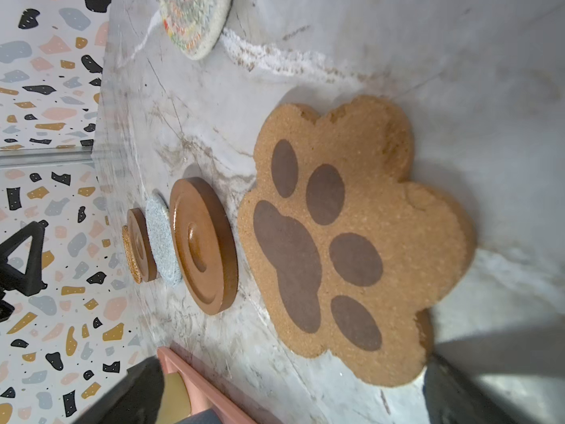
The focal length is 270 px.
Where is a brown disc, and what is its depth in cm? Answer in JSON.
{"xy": [204, 244], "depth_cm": 21.6}
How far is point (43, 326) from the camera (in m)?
0.674
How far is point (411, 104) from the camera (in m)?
0.084
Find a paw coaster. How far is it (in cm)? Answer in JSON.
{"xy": [359, 243], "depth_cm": 10.1}
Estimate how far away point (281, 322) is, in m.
0.154
